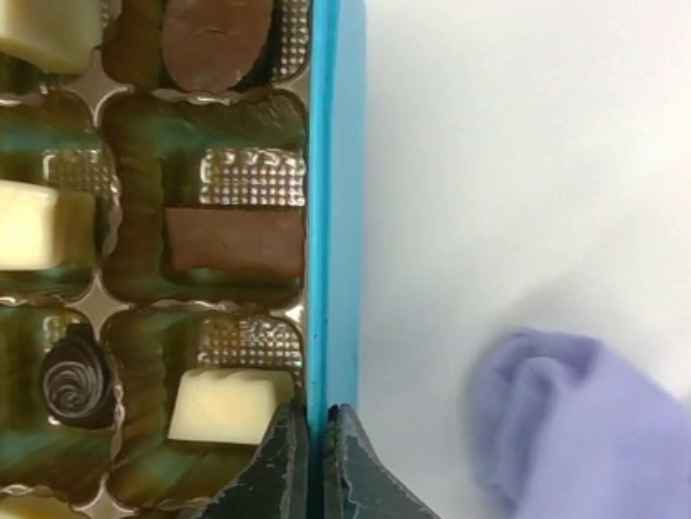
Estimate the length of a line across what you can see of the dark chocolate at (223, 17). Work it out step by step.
Actual size ≈ 2.6 cm
Edges: (164, 7), (270, 25)
Size in the image = √((270 − 164)² + (25 − 7)²) = 108 px
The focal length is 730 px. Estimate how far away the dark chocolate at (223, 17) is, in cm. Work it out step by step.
Distance from the camera = focal length × actual size / size in the image = 730 × 2.6 / 108 = 17.6 cm
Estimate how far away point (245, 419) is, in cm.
17.5
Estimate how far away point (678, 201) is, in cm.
29.5
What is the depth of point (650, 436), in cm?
23.0
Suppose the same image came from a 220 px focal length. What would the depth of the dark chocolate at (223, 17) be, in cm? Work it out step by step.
Distance from the camera = focal length × actual size / size in the image = 220 × 2.6 / 108 = 5.3 cm
